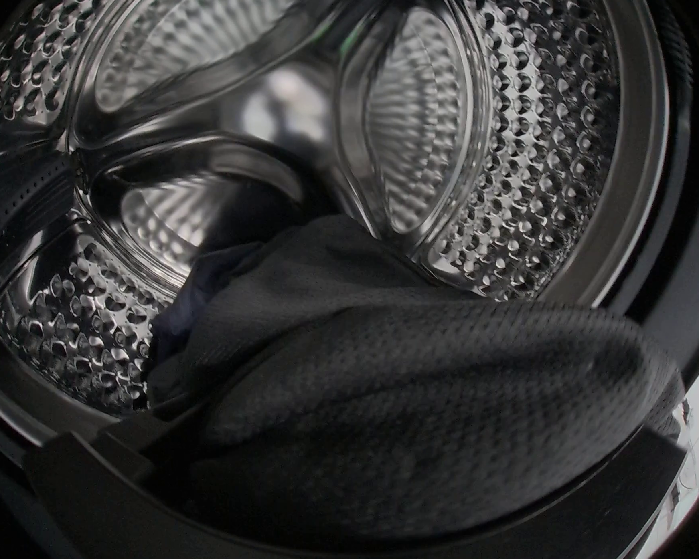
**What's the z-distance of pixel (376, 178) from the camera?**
I'd estimate 21.5 cm.

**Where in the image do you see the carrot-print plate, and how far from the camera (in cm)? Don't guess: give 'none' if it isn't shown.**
none

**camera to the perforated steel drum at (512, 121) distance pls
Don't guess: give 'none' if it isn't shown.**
It's about 17.0 cm away.

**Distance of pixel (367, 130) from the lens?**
Maybe 17.5 cm.

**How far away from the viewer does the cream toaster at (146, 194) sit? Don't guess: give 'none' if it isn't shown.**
none

